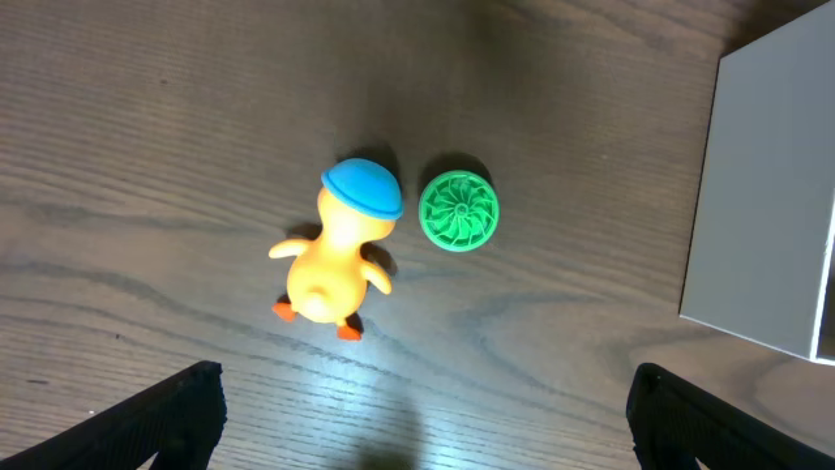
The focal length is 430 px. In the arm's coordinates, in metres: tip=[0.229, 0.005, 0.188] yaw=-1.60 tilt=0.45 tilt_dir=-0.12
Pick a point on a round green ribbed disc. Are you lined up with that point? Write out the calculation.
Round green ribbed disc: at (459, 201)
Where the gripper would land: (406, 283)
Offset right in the picture ≈ 0.032 m
Offset up in the picture ≈ 0.055 m
Picture right, in the arm's axes = (cos(yaw), sin(yaw)) = (cos(-1.60), sin(-1.60)) = (-0.029, -1.000)
Picture up, in the arm's axes = (-sin(yaw), cos(yaw)) = (1.000, -0.029)
Move = offset right × picture right + offset up × picture up = 0.032 × (-0.029, -1.000) + 0.055 × (1.000, -0.029) = (0.054, -0.034) m
Goal = tip + move = (0.229, 0.005) + (0.054, -0.034) = (0.283, -0.029) m
Distance to move = √(0.054² + (-0.034)²) = 0.064 m
Lined up (within 0.02 m)? 0.064 ≥ 0.02, so no
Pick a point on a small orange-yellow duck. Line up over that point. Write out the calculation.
Small orange-yellow duck: at (332, 274)
Where the gripper would land: (406, 283)
Offset right in the picture ≈ -0.045 m
Offset up in the picture ≈ 0.009 m
Picture right, in the arm's axes = (cos(yaw), sin(yaw)) = (cos(-1.60), sin(-1.60)) = (-0.029, -1.000)
Picture up, in the arm's axes = (-sin(yaw), cos(yaw)) = (1.000, -0.029)
Move = offset right × picture right + offset up × picture up = -0.045 × (-0.029, -1.000) + 0.009 × (1.000, -0.029) = (0.010, 0.045) m
Goal = tip + move = (0.229, 0.005) + (0.010, 0.045) = (0.239, 0.050) m
Distance to move = √(0.010² + 0.045²) = 0.046 m
Lined up before the move (within 0.02 m)? 0.046 ≥ 0.02, so no
